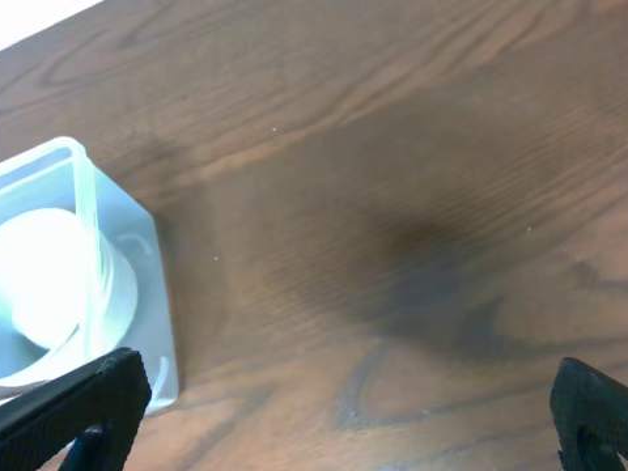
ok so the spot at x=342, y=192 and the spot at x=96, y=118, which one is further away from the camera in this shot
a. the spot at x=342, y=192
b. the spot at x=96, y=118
b
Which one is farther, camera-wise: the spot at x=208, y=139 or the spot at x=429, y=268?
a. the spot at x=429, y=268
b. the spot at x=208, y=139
b
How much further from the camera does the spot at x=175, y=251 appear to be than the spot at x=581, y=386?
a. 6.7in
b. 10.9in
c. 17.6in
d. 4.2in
b
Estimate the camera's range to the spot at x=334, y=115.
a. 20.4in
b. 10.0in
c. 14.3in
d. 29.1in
c
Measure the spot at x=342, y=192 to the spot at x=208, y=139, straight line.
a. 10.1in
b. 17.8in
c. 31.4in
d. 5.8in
d
